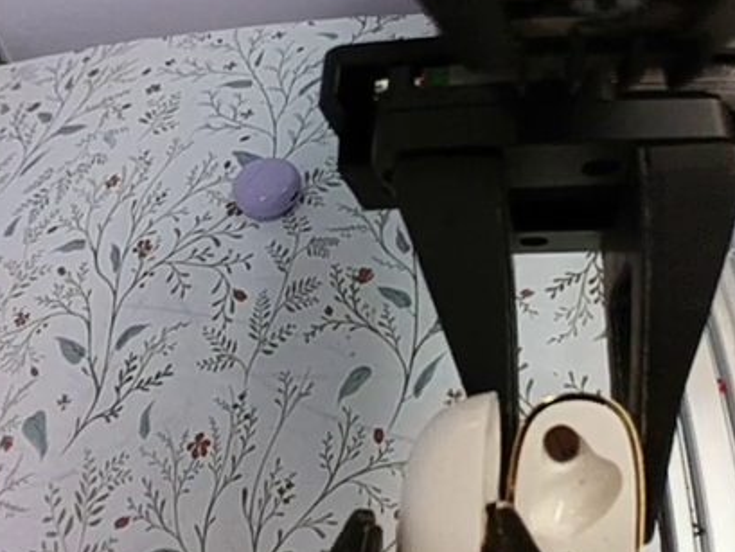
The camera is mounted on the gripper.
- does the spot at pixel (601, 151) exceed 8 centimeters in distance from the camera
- Yes.
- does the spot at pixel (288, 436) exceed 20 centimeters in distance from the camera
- Yes.
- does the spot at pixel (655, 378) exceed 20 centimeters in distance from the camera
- No.
